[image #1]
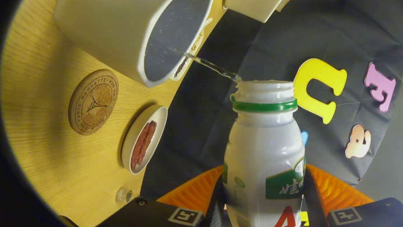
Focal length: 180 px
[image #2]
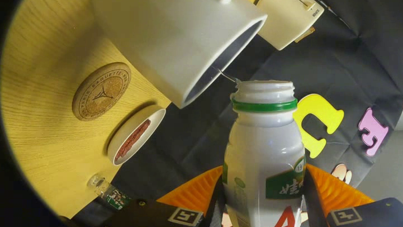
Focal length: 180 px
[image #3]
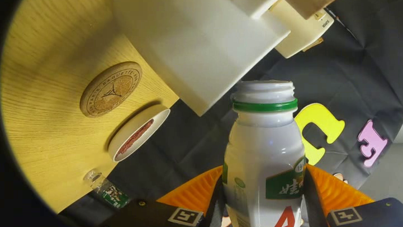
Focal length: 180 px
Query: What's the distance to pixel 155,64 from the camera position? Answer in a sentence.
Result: It's roughly 11.0 centimetres from the lens.
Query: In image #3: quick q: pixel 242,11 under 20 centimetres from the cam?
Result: Yes.
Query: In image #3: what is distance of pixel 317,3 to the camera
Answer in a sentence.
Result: That's 4.4 centimetres.
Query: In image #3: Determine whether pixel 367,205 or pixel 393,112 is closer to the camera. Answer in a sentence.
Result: Pixel 367,205 sits closer.
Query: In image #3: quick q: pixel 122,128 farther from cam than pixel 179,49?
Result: Yes.
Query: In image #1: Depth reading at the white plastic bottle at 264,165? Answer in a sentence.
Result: I'd say 9.3 centimetres.
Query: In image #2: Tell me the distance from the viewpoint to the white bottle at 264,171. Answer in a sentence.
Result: It's 9.3 centimetres away.
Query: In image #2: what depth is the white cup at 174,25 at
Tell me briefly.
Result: Roughly 8.0 centimetres.
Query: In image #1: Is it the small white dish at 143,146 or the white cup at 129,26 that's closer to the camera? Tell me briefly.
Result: Looks like the white cup.
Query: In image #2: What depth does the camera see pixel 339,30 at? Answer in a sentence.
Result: Pixel 339,30 sits about 86.3 centimetres away.
